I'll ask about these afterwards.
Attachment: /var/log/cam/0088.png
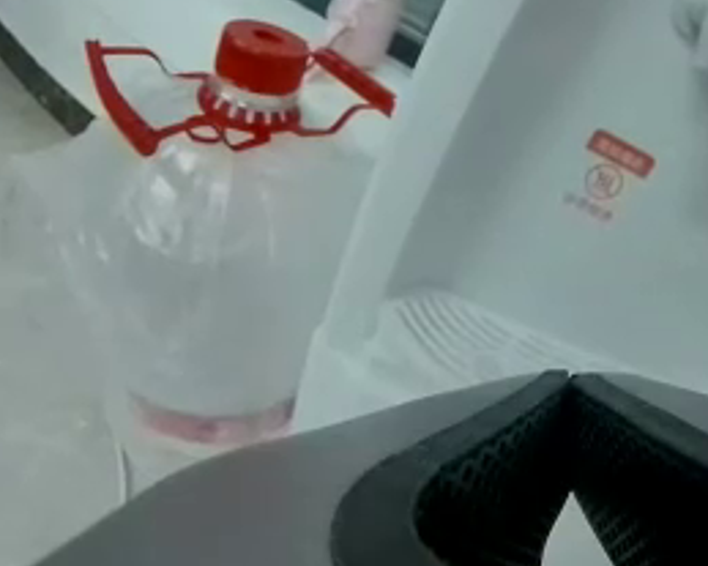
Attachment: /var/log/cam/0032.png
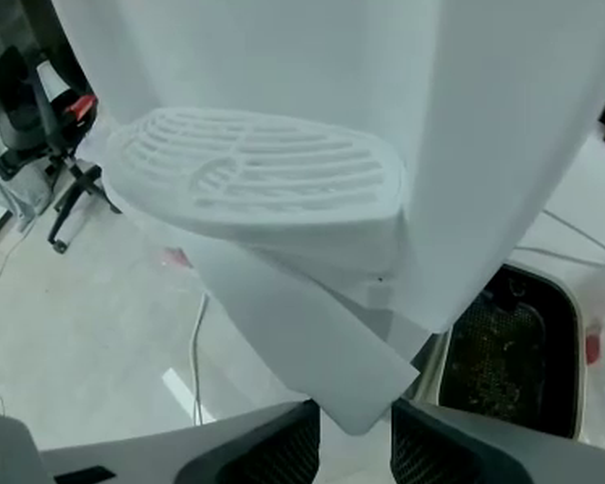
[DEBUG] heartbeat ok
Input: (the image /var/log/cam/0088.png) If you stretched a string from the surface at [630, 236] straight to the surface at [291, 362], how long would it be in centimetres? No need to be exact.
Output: roughly 27 centimetres
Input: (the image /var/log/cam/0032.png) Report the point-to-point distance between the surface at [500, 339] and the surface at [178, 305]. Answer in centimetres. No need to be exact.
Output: roughly 73 centimetres
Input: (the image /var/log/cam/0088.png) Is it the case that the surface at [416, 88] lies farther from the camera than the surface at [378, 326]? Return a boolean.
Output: false
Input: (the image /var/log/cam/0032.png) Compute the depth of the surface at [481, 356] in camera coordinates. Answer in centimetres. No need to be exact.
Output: roughly 26 centimetres
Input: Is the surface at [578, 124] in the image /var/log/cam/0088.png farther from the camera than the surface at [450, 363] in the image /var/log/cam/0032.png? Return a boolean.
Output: false
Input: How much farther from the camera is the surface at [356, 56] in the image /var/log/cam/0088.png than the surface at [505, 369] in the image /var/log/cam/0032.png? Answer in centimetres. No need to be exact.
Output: 33 centimetres
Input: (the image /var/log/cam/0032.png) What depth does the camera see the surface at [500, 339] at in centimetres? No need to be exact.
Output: roughly 26 centimetres
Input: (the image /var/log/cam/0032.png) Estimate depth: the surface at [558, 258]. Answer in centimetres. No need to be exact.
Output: roughly 25 centimetres
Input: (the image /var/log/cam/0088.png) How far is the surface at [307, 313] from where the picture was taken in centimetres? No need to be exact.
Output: roughly 32 centimetres
